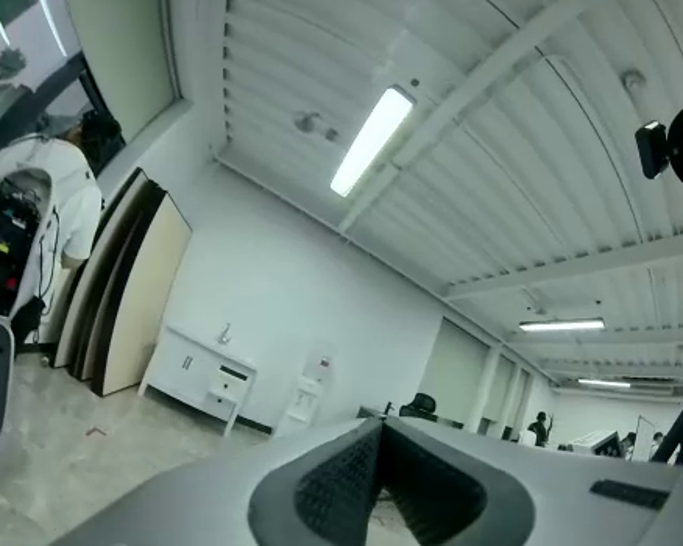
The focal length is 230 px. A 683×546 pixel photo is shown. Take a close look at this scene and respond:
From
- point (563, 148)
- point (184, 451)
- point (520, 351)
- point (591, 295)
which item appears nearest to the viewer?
point (563, 148)

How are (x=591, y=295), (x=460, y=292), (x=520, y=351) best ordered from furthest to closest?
(x=520, y=351)
(x=460, y=292)
(x=591, y=295)

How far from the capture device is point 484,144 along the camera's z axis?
1.516 metres

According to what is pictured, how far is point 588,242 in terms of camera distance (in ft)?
5.051

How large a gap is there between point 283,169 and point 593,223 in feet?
11.380

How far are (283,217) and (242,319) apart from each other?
4.793 ft

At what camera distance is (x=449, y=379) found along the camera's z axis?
12.126 feet

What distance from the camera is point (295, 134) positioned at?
2.405m

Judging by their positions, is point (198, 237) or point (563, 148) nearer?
point (563, 148)

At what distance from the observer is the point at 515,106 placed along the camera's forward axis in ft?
3.802

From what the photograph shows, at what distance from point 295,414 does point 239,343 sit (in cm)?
108.3

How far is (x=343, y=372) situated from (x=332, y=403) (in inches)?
17.79

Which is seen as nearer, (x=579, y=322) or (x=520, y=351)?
(x=579, y=322)

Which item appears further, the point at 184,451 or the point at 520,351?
the point at 520,351

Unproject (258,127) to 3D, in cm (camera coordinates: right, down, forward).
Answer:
(-97.9, -166.7, 251.7)

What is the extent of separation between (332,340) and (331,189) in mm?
1972

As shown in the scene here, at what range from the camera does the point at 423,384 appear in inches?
137.17

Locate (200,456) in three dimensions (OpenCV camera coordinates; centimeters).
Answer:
(-122.4, 143.4, 148.4)

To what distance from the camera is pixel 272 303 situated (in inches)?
117.57

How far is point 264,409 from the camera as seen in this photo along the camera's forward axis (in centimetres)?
261.5

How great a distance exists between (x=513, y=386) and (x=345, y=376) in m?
4.076

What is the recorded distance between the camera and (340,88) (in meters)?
1.712

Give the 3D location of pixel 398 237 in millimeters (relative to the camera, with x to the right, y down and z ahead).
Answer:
(775, -498, 3199)
